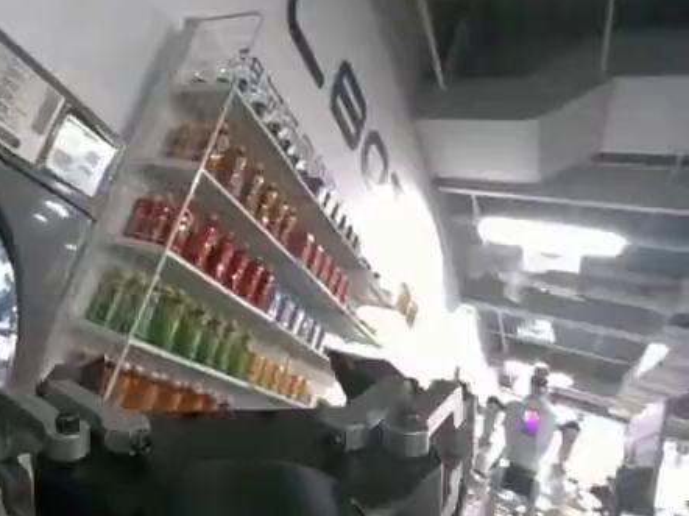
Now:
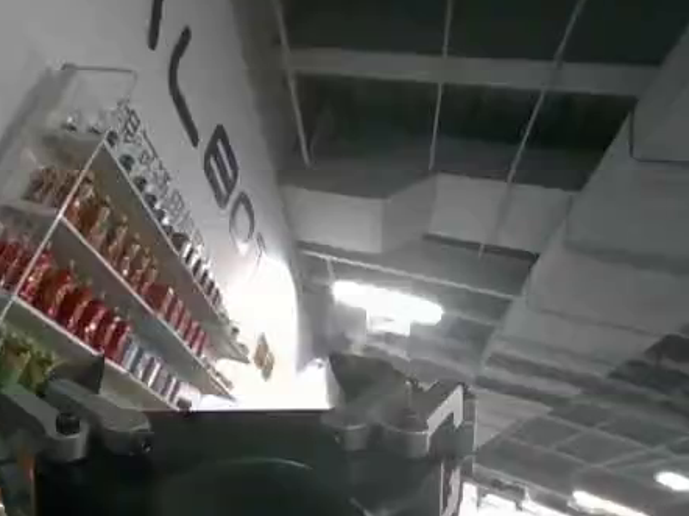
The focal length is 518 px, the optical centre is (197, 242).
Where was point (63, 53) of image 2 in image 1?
[183, 6]
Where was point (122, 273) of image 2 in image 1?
[262, 222]
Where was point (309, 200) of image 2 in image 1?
[446, 131]
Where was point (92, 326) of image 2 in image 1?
[239, 277]
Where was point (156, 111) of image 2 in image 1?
[277, 54]
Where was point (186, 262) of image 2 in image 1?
[324, 207]
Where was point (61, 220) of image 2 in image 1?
[203, 174]
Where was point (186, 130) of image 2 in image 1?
[309, 70]
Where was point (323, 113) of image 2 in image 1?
[459, 31]
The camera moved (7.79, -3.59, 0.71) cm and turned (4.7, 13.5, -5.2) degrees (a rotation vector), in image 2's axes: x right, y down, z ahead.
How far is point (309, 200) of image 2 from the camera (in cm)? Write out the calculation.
In image 1: (446, 131)
Lens distortion: small
Without the rotation = (446, 131) rotated by (-4.7, -13.5, 5.2) degrees = (313, 197)
Parallax in x = 313 - 309 = 4 px, too small to triangulate
Estimated depth ≈ 500.1 cm
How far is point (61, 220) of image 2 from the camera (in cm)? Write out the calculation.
In image 1: (203, 174)
Lens distortion: small
Without the rotation = (203, 174) rotated by (-4.7, -13.5, 5.2) degrees = (84, 211)
Parallax in x = 84 - 61 = 23 px
Pixels from centre = 84 - 197 = -113 px
Depth = (focal length * move right - pixels from centre * move ahead) / parallax = (518 * 7.79 - (-113) * 0.71) / 23 = (4035.22 - (-80.23)) / 23 = 4115.45 / 23 = 178.9 cm
